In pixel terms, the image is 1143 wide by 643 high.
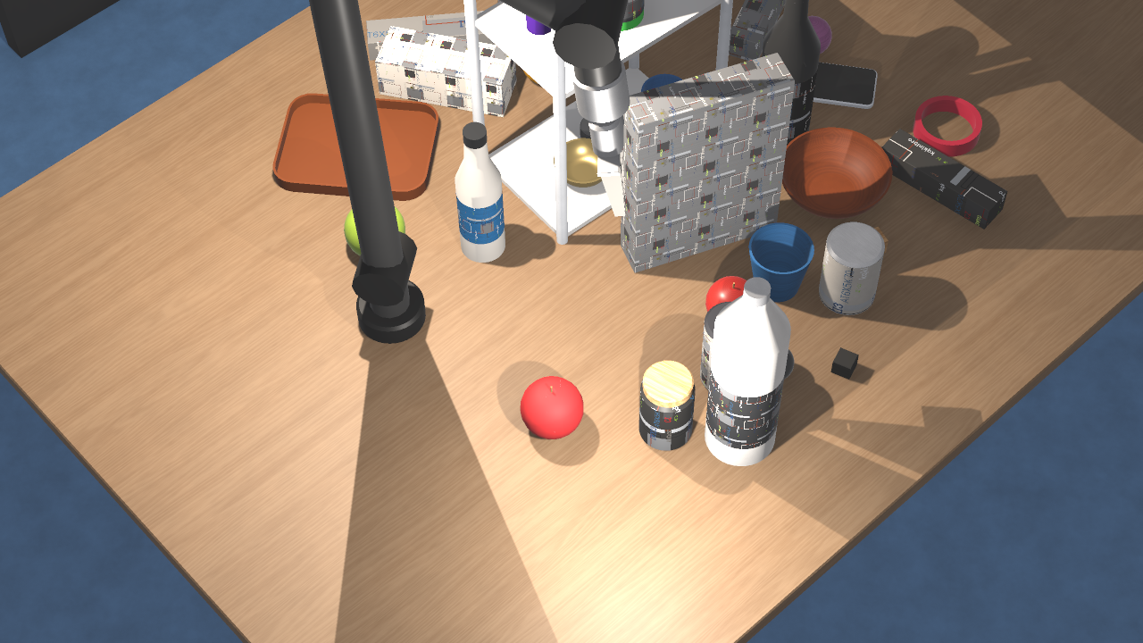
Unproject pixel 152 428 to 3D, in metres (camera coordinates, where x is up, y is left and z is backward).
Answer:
(-0.134, 0.528, -2.376)

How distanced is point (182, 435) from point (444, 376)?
0.337m

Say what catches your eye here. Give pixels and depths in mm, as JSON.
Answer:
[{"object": "bowl", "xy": [836, 172], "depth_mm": 2603}, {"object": "bottle", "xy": [746, 376], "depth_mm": 2175}]

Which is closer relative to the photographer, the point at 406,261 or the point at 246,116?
the point at 406,261

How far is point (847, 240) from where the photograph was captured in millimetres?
2400

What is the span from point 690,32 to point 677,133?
498 millimetres

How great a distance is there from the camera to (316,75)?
2.724 meters

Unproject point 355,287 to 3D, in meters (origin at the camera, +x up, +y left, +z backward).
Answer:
(0.043, 0.270, -2.366)

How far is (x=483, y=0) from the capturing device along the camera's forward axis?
9.217 feet

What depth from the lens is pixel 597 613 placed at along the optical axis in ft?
7.285

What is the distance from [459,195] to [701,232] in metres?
0.326

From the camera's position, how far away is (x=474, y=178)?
2396 mm

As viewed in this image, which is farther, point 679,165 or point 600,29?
point 679,165

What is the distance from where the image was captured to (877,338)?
244.6 cm

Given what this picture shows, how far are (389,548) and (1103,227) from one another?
1.056 m

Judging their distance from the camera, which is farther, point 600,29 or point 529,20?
point 529,20

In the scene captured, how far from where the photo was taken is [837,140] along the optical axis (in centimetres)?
260.1

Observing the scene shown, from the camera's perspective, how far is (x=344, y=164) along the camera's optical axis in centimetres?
220.2
